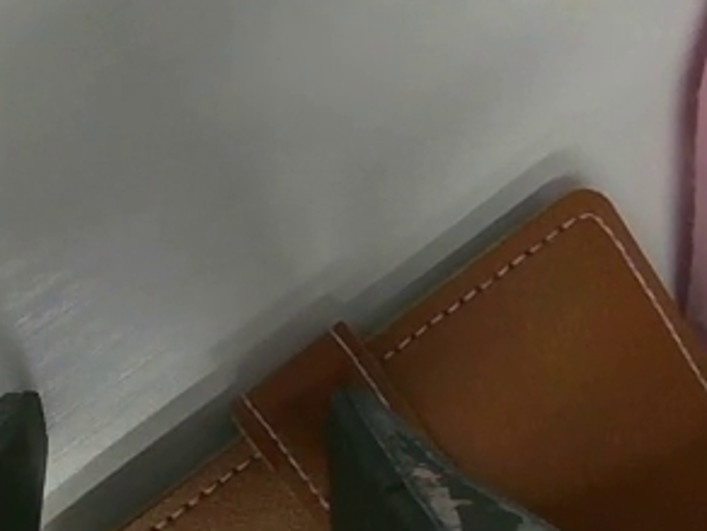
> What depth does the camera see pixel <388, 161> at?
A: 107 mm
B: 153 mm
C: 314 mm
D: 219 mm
B
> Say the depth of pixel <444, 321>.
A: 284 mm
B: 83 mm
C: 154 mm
C
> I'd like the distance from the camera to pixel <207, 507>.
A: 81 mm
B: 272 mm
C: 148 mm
C
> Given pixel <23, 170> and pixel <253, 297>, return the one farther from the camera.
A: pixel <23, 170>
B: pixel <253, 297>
B
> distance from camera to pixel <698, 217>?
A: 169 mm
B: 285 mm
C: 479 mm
A
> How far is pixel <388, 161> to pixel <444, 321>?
24 mm
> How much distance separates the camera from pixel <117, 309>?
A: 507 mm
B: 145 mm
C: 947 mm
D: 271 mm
B
